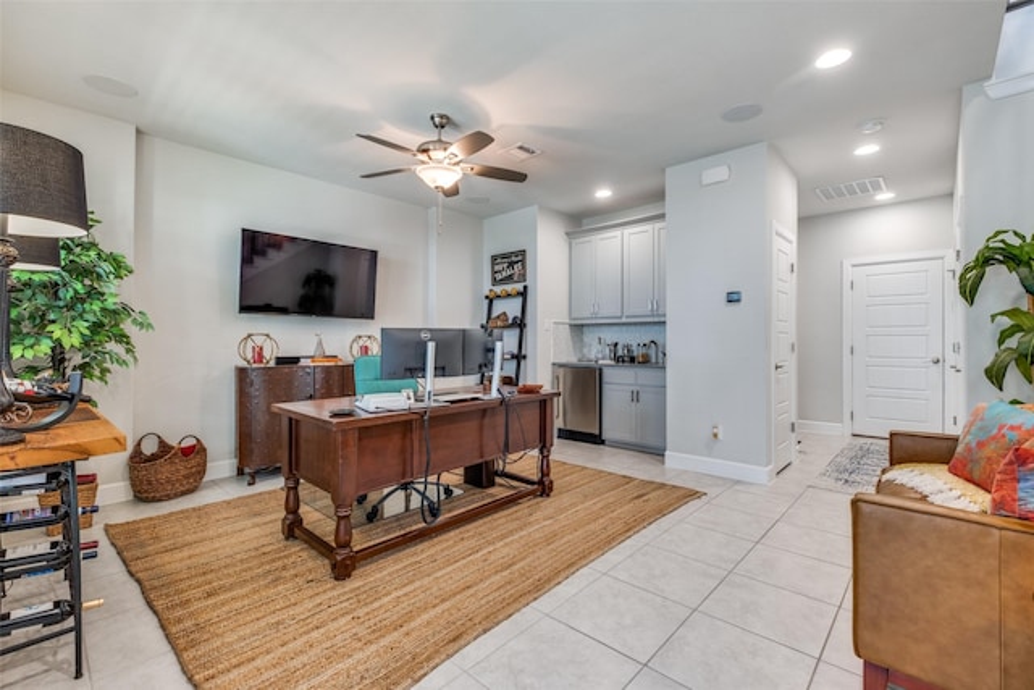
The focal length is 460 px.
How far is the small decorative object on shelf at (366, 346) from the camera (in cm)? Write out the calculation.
Endpoints: (348, 346), (379, 346)
True size ≈ 32.6 cm
Size in the image = 379 - 348 = 31 px
Distance from the camera = focal length * true size / size in the image = 460 * 32.6 / 31 = 483.7 cm
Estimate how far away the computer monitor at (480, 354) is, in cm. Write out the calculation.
Endpoints: (479, 328), (479, 374)
True size ≈ 29.1 cm
Size in the image = 374 - 328 = 46 px
Distance from the camera = focal length * true size / size in the image = 460 * 29.1 / 46 = 291.0 cm
